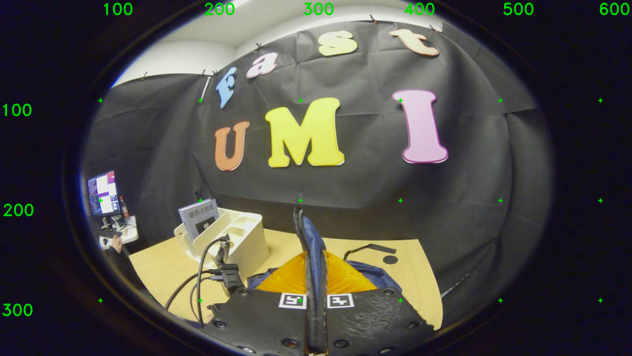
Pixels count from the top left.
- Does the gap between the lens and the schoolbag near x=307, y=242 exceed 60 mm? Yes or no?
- Yes.
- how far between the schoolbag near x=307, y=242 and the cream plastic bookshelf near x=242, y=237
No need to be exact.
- 352 mm.
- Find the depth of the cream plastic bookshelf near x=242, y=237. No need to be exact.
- 418 mm.
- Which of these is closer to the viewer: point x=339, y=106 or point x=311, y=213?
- Point x=339, y=106.
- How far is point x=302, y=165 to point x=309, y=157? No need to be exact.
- 45 mm.
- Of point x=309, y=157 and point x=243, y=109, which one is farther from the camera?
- Point x=243, y=109.
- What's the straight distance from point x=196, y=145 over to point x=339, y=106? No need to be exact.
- 1070 mm.
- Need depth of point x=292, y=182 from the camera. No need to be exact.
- 673 mm.
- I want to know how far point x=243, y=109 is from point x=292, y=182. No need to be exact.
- 563 mm.
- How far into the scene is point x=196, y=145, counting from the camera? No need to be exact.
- 947 mm.
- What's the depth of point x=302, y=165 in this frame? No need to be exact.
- 640 mm.
